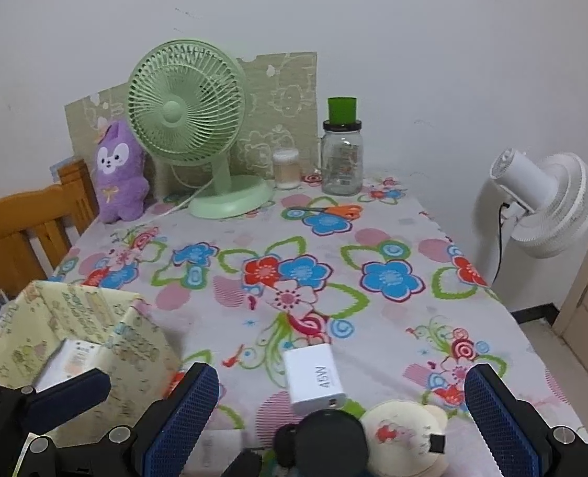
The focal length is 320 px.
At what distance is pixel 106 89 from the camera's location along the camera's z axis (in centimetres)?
58.4

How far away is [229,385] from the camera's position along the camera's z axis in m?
0.275

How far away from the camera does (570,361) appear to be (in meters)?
0.894

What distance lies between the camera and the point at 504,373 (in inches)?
9.49

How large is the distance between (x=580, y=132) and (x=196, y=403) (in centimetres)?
114.6

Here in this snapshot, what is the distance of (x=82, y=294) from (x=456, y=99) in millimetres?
801

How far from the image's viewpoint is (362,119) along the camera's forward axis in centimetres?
67.6

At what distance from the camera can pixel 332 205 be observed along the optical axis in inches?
22.79

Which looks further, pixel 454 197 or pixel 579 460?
pixel 454 197

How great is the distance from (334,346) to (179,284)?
0.754ft

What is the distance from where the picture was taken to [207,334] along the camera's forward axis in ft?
1.098

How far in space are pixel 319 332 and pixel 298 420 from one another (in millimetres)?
94

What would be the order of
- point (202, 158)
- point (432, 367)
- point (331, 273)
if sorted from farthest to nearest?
1. point (202, 158)
2. point (331, 273)
3. point (432, 367)

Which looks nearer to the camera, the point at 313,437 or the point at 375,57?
the point at 313,437

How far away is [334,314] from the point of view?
13.43 inches

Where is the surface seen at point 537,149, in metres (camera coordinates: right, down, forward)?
(0.680, -0.285, 0.708)

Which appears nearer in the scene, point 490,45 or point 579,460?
point 579,460

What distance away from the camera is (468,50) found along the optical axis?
582mm

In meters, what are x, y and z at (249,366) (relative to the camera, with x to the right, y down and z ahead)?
(-0.045, 0.122, 0.293)

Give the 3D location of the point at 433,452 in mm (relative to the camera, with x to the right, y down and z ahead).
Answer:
(101, 160, 186)

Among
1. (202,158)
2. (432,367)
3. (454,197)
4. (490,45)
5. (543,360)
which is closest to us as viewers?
(432,367)

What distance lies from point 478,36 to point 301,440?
0.845 m

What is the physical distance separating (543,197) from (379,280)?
20.36 inches
